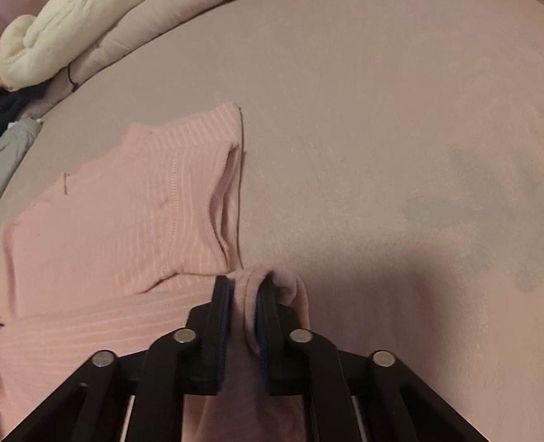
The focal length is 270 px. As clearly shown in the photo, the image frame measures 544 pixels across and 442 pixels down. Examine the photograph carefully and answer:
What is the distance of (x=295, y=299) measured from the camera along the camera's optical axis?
0.391 feet

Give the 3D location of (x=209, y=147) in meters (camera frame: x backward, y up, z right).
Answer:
(-0.178, 0.051, -0.043)

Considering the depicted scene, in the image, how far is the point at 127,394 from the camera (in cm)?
5.9

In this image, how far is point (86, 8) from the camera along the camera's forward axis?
309mm

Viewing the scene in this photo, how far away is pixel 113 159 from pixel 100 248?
9.9 cm

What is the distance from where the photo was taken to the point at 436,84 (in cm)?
16.2

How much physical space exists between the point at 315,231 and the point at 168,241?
0.281 feet

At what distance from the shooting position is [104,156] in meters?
0.24

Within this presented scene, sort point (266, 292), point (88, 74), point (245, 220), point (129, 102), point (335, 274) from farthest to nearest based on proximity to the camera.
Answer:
point (88, 74), point (129, 102), point (245, 220), point (335, 274), point (266, 292)

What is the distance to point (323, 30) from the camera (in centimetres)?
23.7

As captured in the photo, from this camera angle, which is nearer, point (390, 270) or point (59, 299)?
point (390, 270)

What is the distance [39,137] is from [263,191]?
1.879ft

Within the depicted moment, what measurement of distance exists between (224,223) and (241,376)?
0.285 feet

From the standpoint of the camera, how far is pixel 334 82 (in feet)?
0.62

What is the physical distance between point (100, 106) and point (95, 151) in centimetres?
12.7

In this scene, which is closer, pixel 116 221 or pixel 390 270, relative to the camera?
pixel 390 270

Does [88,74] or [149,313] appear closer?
[149,313]

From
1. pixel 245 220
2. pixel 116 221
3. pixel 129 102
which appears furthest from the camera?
pixel 129 102

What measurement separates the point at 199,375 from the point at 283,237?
91mm

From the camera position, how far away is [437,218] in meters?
0.12

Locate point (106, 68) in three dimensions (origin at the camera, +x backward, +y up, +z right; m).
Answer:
(-0.434, 0.332, -0.348)

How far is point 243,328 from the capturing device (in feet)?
0.33

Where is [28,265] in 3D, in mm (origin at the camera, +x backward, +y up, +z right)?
(-199, -50, -258)
